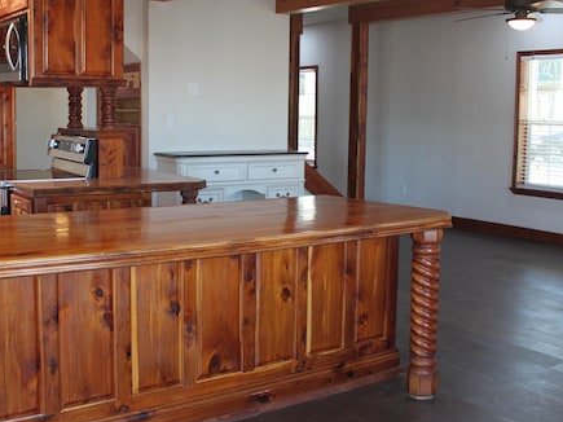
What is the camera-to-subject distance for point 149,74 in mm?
6422

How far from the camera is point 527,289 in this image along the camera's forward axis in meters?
5.40

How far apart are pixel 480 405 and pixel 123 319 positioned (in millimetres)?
1569

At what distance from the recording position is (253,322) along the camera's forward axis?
116 inches

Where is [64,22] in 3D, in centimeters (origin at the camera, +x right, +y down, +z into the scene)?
(-127, -110, 423)

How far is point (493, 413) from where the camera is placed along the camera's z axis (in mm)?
3084

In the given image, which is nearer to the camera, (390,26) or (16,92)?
(16,92)

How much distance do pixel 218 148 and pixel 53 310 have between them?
451cm

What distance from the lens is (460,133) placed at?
322 inches

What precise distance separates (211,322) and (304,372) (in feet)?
1.76

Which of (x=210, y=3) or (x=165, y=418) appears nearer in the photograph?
(x=165, y=418)

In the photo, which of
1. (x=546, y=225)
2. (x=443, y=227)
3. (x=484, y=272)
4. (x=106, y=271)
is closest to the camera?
(x=106, y=271)

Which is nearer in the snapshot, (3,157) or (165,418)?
(165,418)

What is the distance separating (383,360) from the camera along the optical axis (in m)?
3.43

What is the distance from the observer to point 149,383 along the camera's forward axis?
2.73 m

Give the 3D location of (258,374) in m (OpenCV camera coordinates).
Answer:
(-0.10, 0.67, 3.01)

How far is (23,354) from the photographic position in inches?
97.5

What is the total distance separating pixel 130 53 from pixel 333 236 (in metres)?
4.24

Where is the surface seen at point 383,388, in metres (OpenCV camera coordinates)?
(0.46, 0.79, 3.31)

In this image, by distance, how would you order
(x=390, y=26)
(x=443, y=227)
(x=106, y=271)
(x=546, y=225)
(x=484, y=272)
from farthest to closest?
(x=390, y=26), (x=546, y=225), (x=484, y=272), (x=443, y=227), (x=106, y=271)

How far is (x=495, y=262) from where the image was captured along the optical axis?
636cm

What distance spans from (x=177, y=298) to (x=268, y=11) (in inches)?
191

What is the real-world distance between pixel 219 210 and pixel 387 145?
6.09 meters
